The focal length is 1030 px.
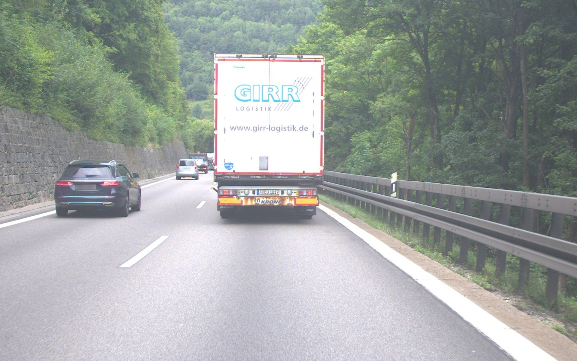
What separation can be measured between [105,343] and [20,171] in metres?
22.4

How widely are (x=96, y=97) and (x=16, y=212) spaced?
19.6 metres

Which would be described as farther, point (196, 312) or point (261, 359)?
point (196, 312)

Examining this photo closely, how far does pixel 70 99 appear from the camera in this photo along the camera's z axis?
41245 mm

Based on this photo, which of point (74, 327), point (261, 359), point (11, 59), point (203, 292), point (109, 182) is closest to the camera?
point (261, 359)

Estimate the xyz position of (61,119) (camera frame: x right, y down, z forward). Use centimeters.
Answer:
(-843, -212, 3855)

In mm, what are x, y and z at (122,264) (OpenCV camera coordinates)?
(-2316, 1235, 14564)

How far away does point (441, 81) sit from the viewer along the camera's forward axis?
4263cm

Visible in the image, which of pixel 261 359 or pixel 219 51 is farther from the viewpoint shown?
pixel 219 51

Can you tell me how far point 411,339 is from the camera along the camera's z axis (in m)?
8.76

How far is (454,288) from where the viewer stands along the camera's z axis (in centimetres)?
1208

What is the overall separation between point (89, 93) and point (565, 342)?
3719 centimetres

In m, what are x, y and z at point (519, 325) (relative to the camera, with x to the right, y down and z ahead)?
(2.19, 1.39, 9.67)

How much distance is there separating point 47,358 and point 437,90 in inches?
1456

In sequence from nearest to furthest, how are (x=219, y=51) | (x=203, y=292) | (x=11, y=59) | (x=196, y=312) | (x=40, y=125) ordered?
(x=196, y=312)
(x=203, y=292)
(x=219, y=51)
(x=11, y=59)
(x=40, y=125)

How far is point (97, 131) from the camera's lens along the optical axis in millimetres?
48312

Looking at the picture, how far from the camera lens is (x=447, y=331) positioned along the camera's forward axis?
920 centimetres

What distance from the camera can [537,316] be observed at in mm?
10634

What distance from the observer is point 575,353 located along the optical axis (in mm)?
8221

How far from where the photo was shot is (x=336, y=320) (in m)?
9.76

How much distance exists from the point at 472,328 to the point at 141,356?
3092 millimetres

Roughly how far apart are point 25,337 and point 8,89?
2361cm
